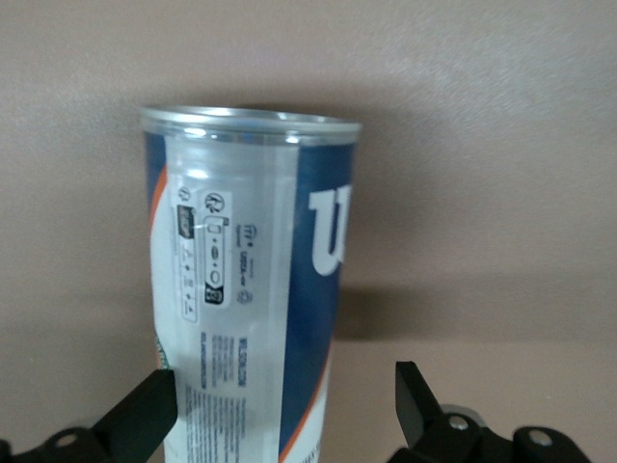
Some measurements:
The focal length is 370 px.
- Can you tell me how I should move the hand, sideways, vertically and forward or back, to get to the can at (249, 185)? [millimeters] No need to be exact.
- 8 millimetres left, 79 millimetres up, 41 millimetres back.
